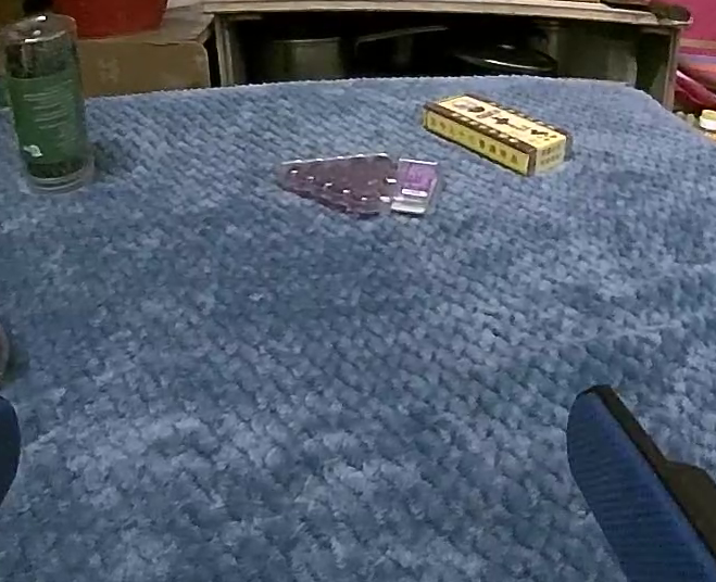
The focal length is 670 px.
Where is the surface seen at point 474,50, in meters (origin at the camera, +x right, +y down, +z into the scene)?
(0.195, -0.385, 1.034)

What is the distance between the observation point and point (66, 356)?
0.309 meters

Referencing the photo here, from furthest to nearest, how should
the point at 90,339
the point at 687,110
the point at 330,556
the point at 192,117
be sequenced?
the point at 687,110 → the point at 192,117 → the point at 90,339 → the point at 330,556

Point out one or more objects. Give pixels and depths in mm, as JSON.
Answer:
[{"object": "blue blanket", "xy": [290, 388], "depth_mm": 297}, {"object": "blue-covered desk", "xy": [344, 496], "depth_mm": 244}]

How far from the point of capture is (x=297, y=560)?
218mm

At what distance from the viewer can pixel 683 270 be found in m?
0.374

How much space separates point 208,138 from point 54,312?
9.93 inches

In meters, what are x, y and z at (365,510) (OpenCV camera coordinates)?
(0.004, 0.081, 0.238)

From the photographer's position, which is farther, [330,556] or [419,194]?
[419,194]

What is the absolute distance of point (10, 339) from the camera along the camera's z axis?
31.6cm

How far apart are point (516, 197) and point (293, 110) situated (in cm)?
23.0

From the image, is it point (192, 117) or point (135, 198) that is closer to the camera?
point (135, 198)

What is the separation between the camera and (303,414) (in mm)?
282

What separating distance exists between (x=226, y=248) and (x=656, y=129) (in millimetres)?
409

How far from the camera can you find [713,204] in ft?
1.453

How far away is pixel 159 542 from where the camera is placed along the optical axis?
22.2cm

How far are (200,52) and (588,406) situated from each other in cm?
83.3

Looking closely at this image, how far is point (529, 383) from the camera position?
0.296 m
